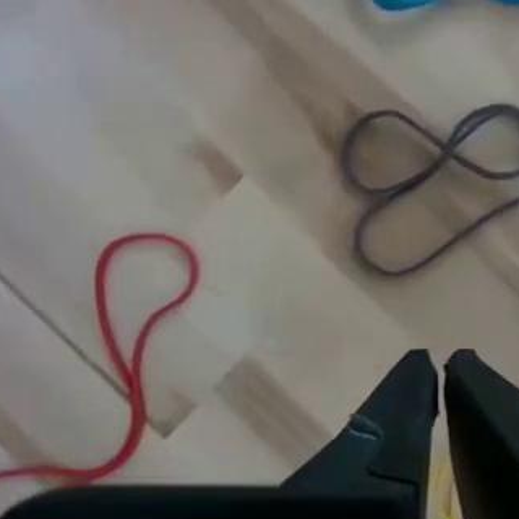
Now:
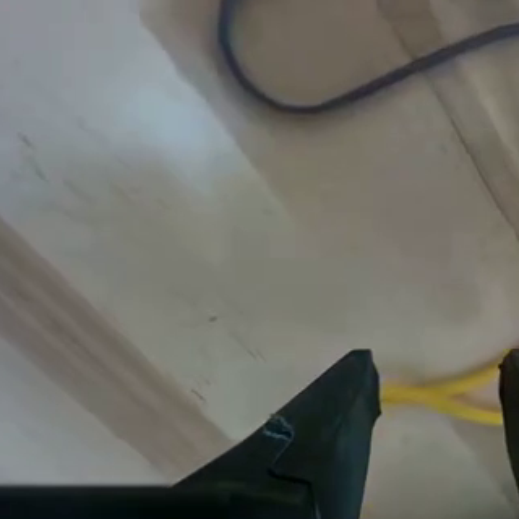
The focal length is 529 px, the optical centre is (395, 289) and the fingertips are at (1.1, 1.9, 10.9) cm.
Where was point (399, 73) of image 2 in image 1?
[450, 243]
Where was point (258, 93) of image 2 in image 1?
[378, 268]
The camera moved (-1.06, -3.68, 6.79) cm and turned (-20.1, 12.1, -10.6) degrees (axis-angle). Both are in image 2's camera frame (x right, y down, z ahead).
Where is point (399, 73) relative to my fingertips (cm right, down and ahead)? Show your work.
Match in image 1: (450, 243)
Lens distortion: small
Corrected for the turn = (450, 243) rotated by (20.1, -12.1, 10.6) degrees = (364, 44)
Disparity in x = 364 - 399 = -35 px
Pixels from centre = 364 - 395 = -31 px
Depth = (focal length · move right - pixels from centre · move ahead) / disparity = (529 · (-1.06) - (-31) · 6.79) / (-35) = (-560.74 - (-210.49)) / (-35) = -350.25 / (-35) = 10.0 cm
Right of the camera = (x - centre x) · depth / focal length = (399 - 395) · 10.0 / 529 = 0.1 cm
Down from the camera = (y - centre y) · depth / focal length = (73 - 289) · 10.0 / 529 = -4.1 cm
From the fingertips = (right, down, depth) - fingertips = (0.1, -4.1, 10.0) - (1.1, 1.9, 10.9) = (-1.0, -6.0, -0.9) cm
Between the fingers? no
